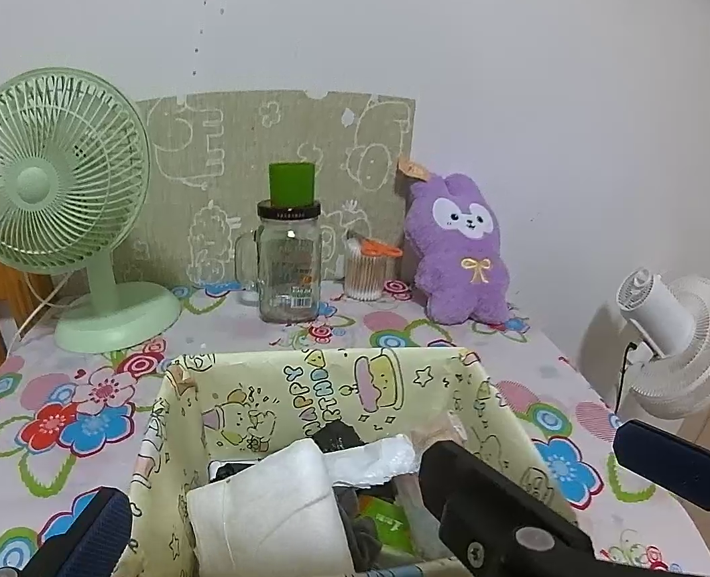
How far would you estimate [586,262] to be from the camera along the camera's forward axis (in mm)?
722

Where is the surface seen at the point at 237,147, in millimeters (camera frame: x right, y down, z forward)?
(-155, -202, 537)

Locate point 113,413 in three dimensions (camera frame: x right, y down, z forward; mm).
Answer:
(-219, 107, 315)

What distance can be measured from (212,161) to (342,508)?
49.5 cm

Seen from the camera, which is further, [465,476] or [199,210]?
[199,210]

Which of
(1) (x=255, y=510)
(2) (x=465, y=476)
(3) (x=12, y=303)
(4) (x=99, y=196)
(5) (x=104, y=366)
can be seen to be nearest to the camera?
(2) (x=465, y=476)

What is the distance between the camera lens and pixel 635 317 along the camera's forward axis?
608 mm

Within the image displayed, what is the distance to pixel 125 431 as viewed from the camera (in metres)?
0.296

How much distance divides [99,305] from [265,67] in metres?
0.385

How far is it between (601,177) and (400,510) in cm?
71.9

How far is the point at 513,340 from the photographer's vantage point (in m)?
0.503

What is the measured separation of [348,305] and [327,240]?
119 mm

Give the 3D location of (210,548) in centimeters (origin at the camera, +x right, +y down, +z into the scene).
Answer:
(-6.9, 12.5, 16.3)

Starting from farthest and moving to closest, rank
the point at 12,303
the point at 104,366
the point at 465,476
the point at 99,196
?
1. the point at 12,303
2. the point at 104,366
3. the point at 99,196
4. the point at 465,476

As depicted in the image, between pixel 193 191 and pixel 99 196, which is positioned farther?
pixel 193 191

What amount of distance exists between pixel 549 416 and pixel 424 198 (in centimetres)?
32.5

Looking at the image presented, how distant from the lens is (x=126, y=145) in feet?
1.053

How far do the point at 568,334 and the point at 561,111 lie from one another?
439mm

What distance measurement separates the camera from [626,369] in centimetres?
64.0

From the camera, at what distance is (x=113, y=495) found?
8.3 centimetres

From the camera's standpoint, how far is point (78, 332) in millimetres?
410

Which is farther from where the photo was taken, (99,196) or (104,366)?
(104,366)

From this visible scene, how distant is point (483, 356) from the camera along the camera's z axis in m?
0.460
